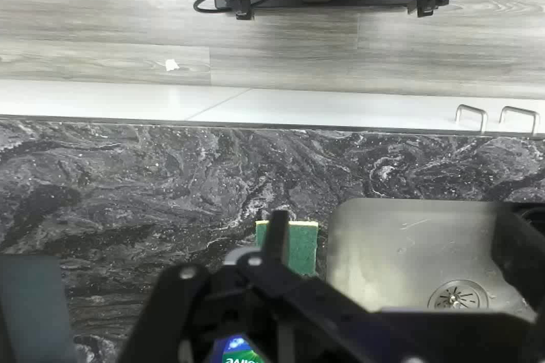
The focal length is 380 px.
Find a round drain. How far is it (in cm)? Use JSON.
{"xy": [460, 294], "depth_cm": 73.2}
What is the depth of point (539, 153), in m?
0.487
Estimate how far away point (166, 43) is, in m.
0.689
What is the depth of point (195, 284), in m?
0.102
